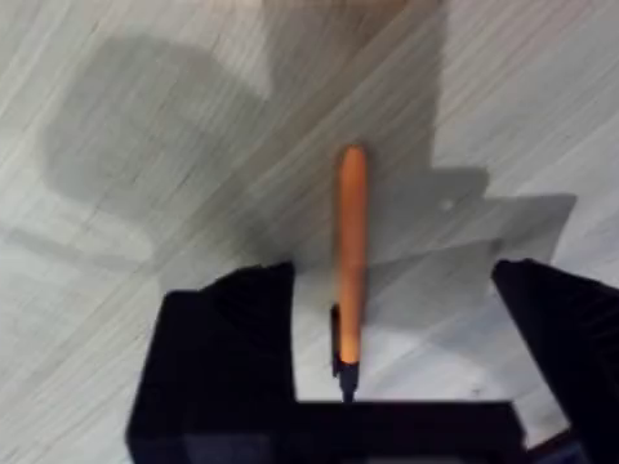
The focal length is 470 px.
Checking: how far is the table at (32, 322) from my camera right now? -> 200 millimetres
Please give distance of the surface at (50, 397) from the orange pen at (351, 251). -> 168 millimetres
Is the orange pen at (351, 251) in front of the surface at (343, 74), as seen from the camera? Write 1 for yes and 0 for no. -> 0
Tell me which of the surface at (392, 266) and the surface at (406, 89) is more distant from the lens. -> The surface at (392, 266)
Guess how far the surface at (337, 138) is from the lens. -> 173 millimetres
